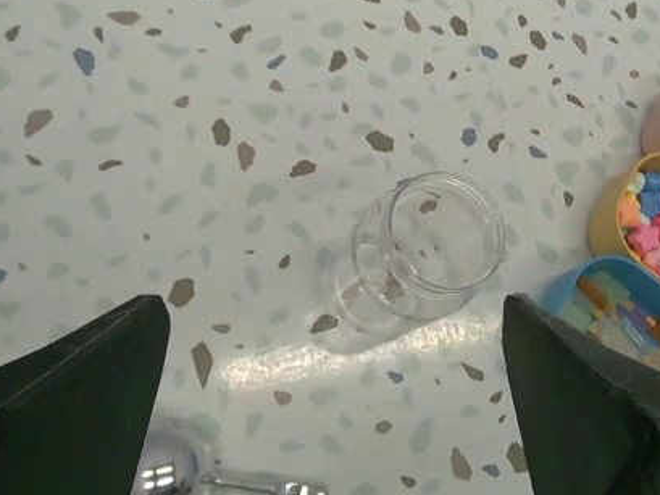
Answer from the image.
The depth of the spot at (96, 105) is 41.9cm.
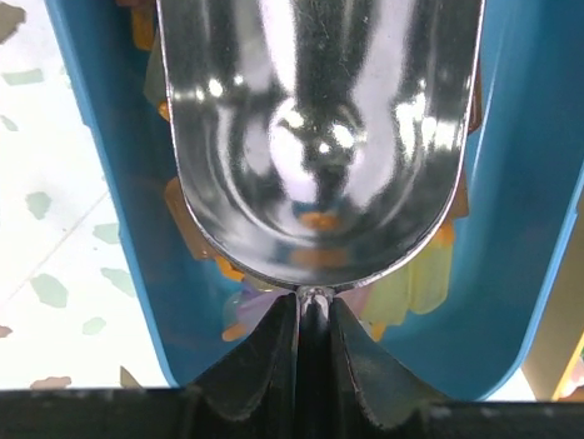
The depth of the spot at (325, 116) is 11.2cm.
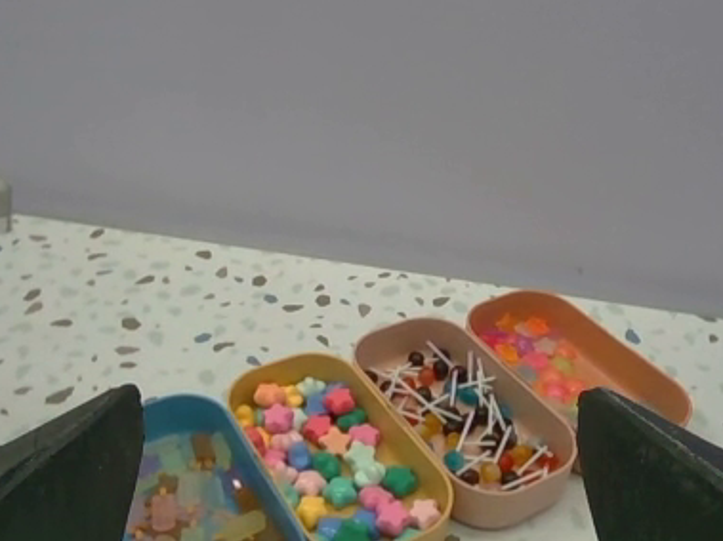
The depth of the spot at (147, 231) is 84.8cm.
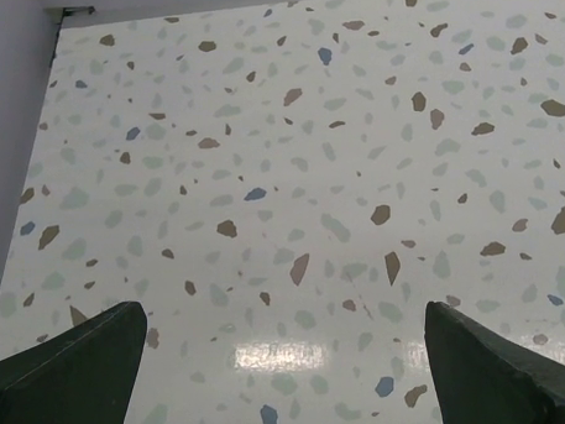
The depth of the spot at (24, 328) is 42.4cm.
